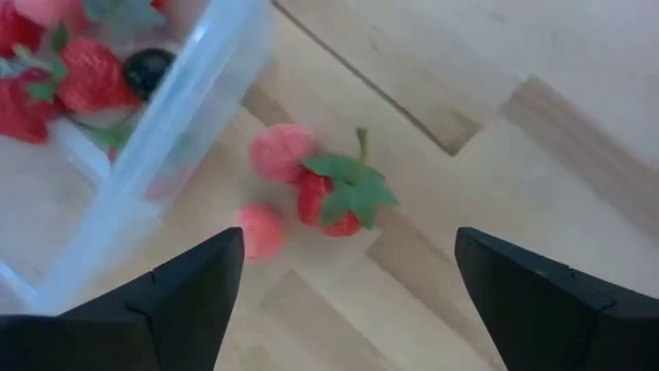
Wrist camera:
**If the image were flipped top to bottom before planning, on which side, left or right, would the dark berry appear?**
left

**Should the camera swing right or left to carry the dark berry away from the centre of the view?**
right

